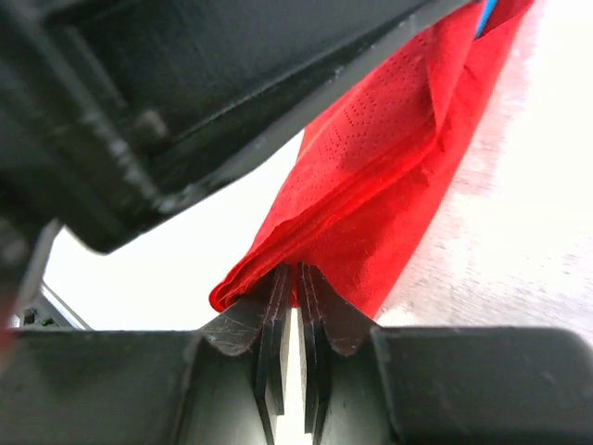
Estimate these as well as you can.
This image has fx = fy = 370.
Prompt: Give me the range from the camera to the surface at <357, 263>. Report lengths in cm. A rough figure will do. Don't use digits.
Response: fifteen centimetres

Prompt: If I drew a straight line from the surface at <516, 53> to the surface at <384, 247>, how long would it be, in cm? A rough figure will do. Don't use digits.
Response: nine centimetres

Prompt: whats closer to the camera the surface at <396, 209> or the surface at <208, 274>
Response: the surface at <396, 209>

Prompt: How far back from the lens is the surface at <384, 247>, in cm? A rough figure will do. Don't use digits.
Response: fifteen centimetres

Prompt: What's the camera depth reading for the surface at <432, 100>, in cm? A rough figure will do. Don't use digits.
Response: thirteen centimetres

